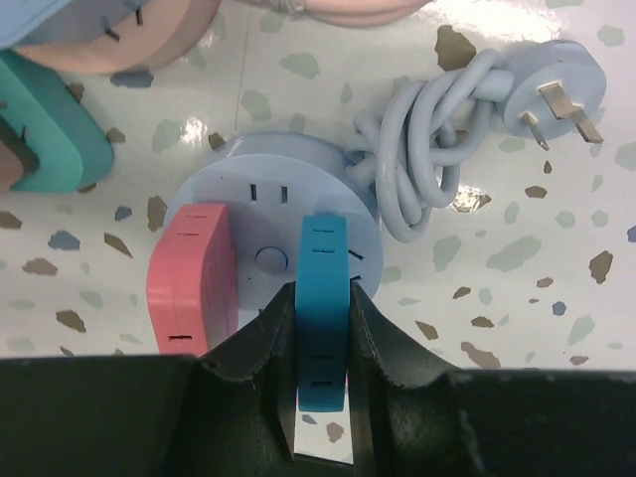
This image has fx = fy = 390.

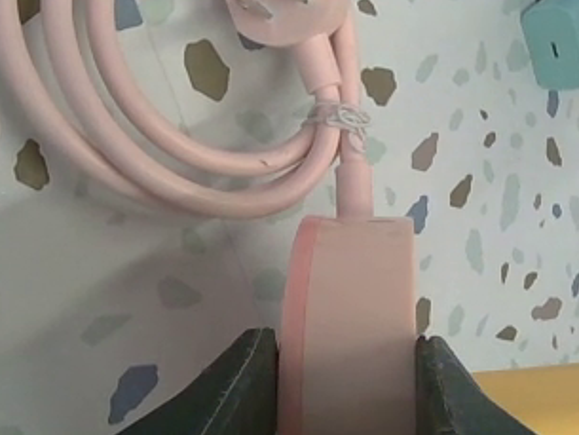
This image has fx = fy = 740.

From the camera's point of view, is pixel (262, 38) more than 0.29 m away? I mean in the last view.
No

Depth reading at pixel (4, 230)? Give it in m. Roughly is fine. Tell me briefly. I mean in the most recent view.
Approximately 0.19 m.

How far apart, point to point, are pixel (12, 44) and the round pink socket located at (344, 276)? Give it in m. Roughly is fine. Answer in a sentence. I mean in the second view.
I get 0.10 m.

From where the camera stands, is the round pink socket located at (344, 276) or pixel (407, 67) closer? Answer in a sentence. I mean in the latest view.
The round pink socket located at (344, 276) is nearer the lens.

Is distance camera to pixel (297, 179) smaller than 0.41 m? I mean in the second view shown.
Yes

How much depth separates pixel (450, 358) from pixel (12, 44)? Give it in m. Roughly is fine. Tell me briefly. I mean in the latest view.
Roughly 0.06 m farther from the camera.

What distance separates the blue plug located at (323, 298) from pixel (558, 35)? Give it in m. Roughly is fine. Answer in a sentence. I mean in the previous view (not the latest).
I get 0.15 m.

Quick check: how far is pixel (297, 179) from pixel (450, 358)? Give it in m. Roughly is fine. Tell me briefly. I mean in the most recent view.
~0.10 m

